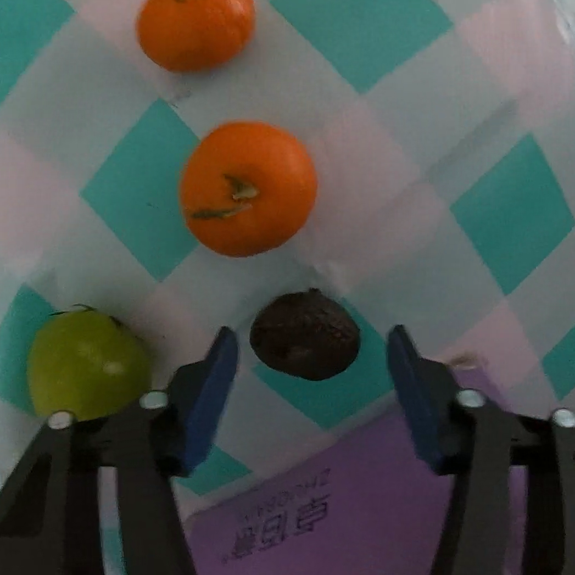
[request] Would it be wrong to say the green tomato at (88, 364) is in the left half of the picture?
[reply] no
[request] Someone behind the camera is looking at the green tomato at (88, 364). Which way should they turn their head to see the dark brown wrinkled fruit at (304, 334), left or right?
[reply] right
